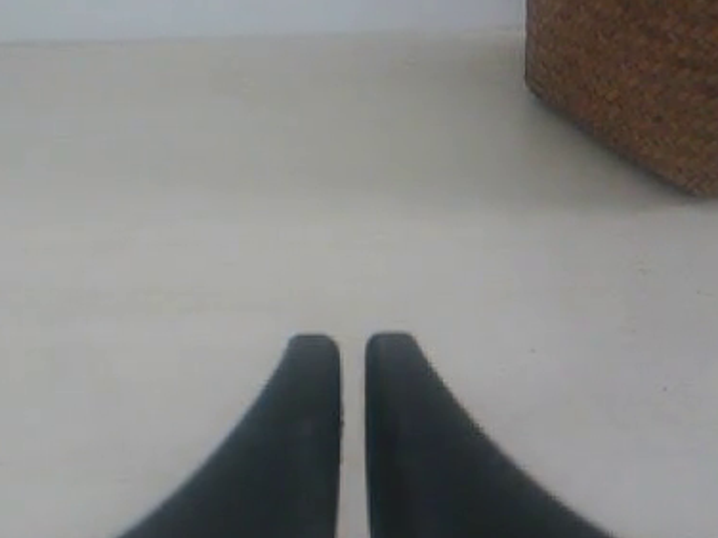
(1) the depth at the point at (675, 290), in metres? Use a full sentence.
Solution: The estimated depth of the point at (675, 290) from the camera is 0.431 metres.
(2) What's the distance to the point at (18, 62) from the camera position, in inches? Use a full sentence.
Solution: In this image, the depth of the point at (18, 62) is roughly 25.7 inches.
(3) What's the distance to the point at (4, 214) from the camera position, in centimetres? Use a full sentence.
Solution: From the viewpoint of this photo, the point at (4, 214) is 49.9 centimetres away.
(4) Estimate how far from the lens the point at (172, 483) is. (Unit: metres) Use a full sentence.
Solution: The range from the camera to the point at (172, 483) is 0.353 metres.
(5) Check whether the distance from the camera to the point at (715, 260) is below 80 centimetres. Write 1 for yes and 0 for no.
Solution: 1
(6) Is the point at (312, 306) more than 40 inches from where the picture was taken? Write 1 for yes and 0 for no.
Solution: 0
